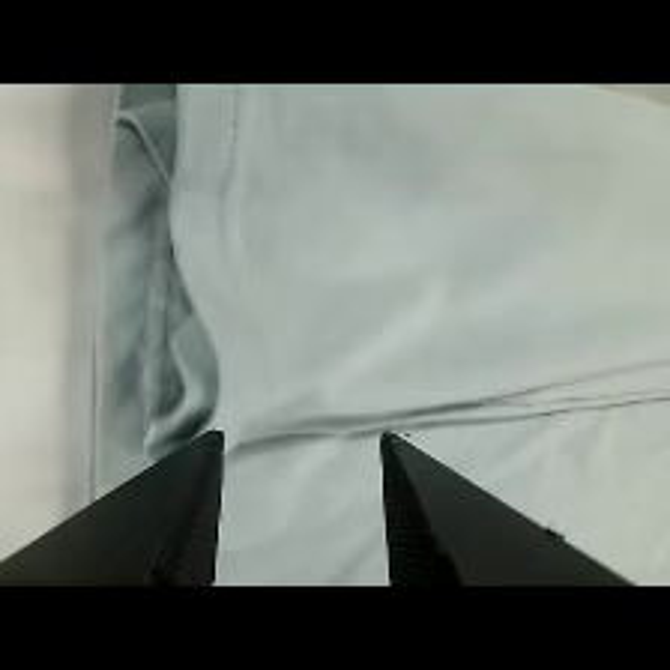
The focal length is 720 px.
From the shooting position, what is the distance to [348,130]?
22.8cm

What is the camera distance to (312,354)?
24.7 cm

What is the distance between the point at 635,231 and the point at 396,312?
130 mm

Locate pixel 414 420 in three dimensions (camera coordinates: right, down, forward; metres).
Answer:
(0.040, 0.029, 0.280)

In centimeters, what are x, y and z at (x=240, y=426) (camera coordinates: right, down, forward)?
(-2.4, 2.7, 24.0)

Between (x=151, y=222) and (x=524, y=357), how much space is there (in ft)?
0.56

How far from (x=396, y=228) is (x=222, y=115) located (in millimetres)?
74

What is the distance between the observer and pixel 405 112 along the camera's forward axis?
23.7 centimetres

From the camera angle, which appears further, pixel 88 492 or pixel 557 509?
pixel 557 509

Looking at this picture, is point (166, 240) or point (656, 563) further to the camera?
point (656, 563)

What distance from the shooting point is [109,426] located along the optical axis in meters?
0.22

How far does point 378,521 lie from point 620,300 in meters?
0.15

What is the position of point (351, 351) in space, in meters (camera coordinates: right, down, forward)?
(0.014, 0.002, 0.255)

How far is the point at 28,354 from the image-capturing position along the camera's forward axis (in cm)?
19.9

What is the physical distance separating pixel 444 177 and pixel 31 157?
137 mm

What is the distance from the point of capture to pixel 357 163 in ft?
0.77

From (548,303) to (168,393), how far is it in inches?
6.54

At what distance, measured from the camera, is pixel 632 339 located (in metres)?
0.34

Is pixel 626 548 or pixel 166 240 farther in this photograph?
pixel 626 548

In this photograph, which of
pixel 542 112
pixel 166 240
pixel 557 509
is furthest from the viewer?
pixel 557 509

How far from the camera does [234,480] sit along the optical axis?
246 mm

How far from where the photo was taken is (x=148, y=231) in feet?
0.67

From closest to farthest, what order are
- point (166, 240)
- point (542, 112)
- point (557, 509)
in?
1. point (166, 240)
2. point (542, 112)
3. point (557, 509)
